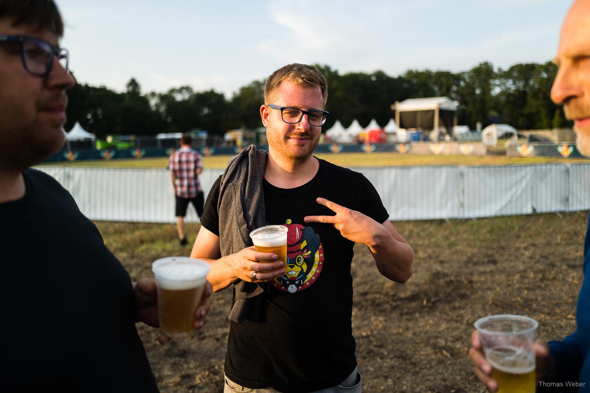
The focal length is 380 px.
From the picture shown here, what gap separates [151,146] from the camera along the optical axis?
4706cm

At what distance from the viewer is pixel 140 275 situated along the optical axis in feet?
22.2

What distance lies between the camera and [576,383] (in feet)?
4.68

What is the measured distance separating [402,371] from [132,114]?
243 feet

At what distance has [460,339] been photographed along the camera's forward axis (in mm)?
4500

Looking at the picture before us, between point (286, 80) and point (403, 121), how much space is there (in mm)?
67651

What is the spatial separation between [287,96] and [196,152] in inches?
287

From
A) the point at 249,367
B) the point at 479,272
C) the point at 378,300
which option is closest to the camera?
the point at 249,367

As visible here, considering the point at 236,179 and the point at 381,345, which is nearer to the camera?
the point at 236,179

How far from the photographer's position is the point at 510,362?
4.34ft

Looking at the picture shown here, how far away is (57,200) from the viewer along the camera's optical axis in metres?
1.54

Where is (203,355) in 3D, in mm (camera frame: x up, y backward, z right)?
(-1804, -4348, -1037)

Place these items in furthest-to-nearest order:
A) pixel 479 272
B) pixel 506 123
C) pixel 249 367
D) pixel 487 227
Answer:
1. pixel 506 123
2. pixel 487 227
3. pixel 479 272
4. pixel 249 367

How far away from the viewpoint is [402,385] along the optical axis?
3.75 meters

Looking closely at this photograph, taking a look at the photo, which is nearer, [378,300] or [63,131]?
[63,131]

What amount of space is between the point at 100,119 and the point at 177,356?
197ft

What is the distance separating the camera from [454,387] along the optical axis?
12.0ft

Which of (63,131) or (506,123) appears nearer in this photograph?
(63,131)

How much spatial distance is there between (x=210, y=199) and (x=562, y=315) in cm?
494

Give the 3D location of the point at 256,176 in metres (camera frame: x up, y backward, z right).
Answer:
(0.13, -2.42, -0.24)

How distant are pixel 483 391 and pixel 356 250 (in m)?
4.84

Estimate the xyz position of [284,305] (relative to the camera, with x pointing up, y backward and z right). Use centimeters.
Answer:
(-64, -223, -6)

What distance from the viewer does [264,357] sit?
2195 mm
